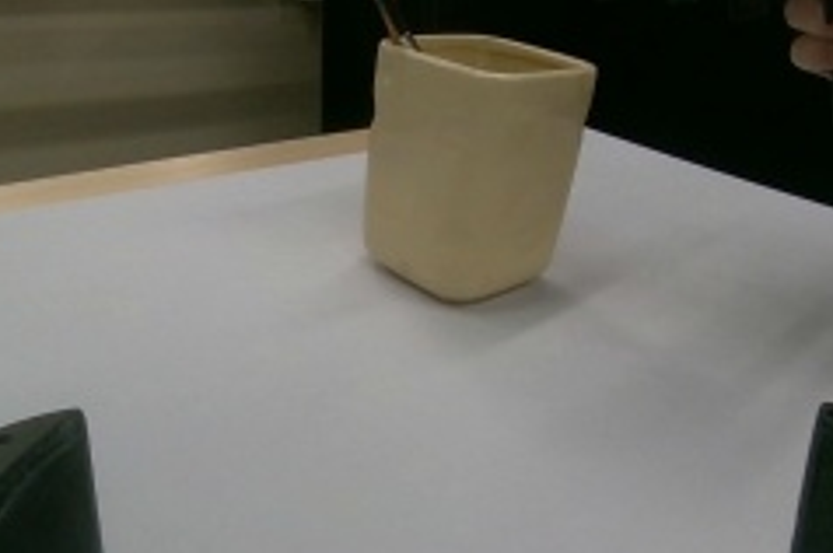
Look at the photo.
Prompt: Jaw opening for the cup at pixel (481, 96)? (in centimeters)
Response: Maybe 9.8 cm.

